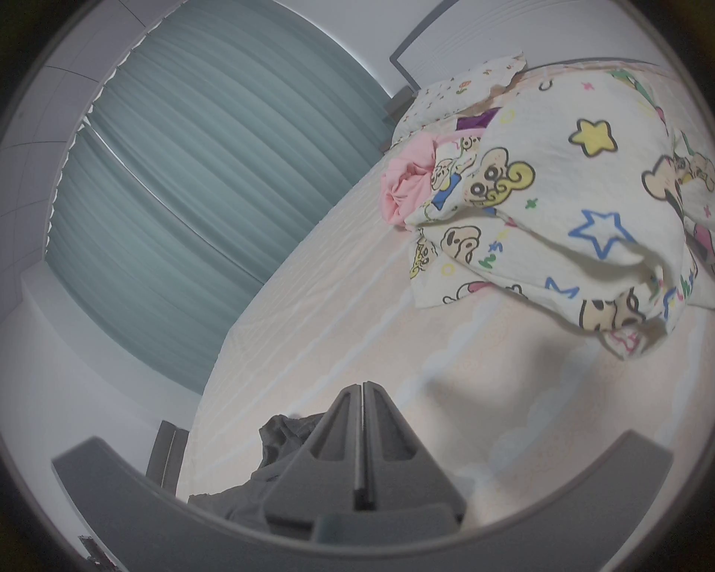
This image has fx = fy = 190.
1. camera to the spot at x=460, y=383 distance pls
Answer in centimetres. Round it.
11
2. At what distance from the camera does the spot at x=387, y=347 appear? Answer in centimetres. Round it.
18
3. Identify the one closer to the camera: the spot at x=451, y=436 or the spot at x=305, y=144.
spot at x=451, y=436
